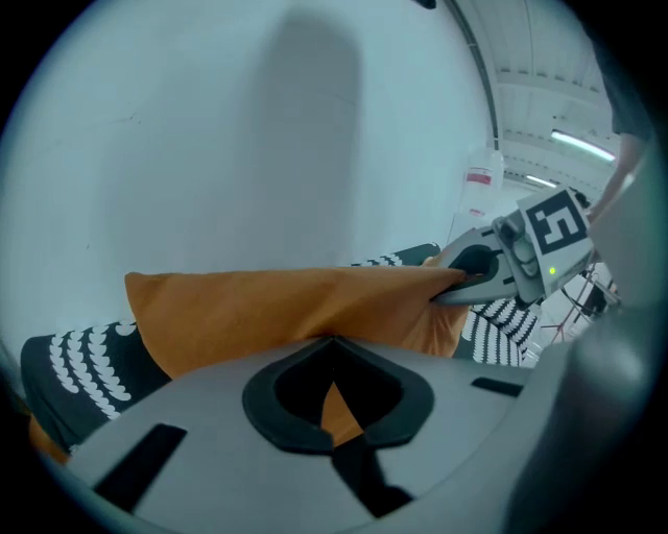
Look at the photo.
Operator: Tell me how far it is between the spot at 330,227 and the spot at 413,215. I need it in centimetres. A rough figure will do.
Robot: Somewhere around 40 centimetres.
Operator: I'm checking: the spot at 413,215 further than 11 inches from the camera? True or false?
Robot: True.
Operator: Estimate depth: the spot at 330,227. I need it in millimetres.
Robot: I'd say 348 millimetres.
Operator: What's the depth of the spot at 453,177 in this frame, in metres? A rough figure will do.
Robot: The spot at 453,177 sits about 0.74 metres away.
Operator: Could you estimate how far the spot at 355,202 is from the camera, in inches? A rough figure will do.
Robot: Roughly 14 inches.
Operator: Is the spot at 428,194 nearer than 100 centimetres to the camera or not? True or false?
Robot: True.
